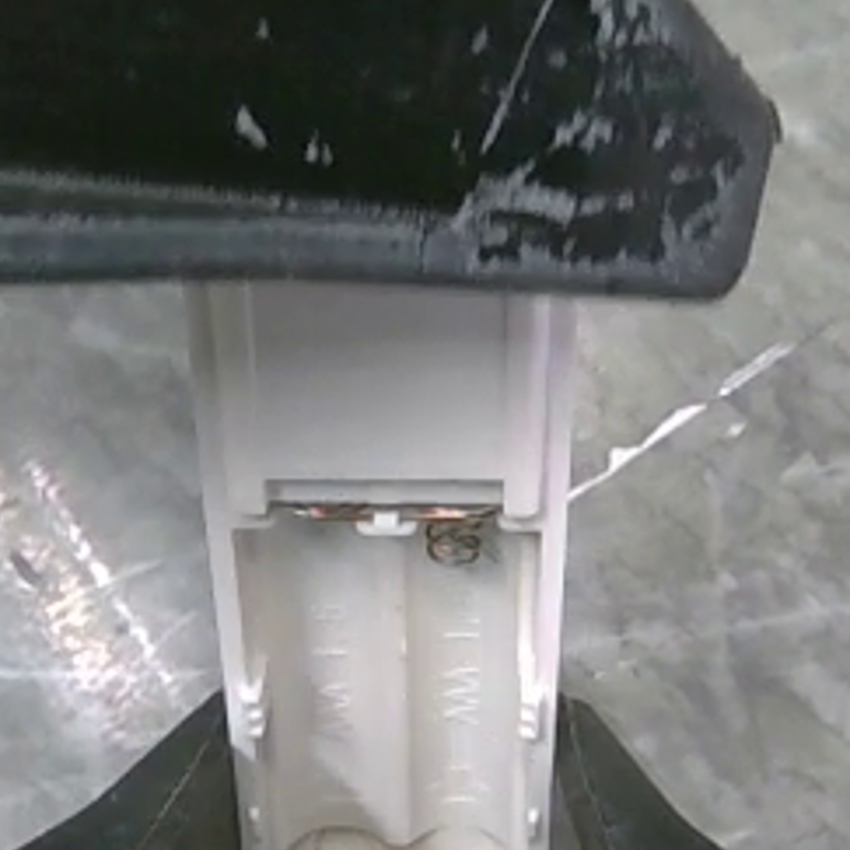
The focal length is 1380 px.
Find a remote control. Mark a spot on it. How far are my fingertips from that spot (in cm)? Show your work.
Where the fingertips would meet: pixel (399, 726), depth ≈ 14.9 cm
Remote control: pixel (376, 739), depth ≈ 13.8 cm
Forward = object depth − fingertip depth = 13.8 − 14.9 = -1.1 cm
Right of the fingertips ≈ -0.2 cm
Down from the fingertips ≈ 0.0 cm
Straight-line distance = √(forward² + right² + down²) = √((-1.1)² + (-0.2)² + 0.0²) = 1.1 cm
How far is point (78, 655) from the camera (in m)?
0.283
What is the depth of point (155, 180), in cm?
8.0
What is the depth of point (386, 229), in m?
0.083
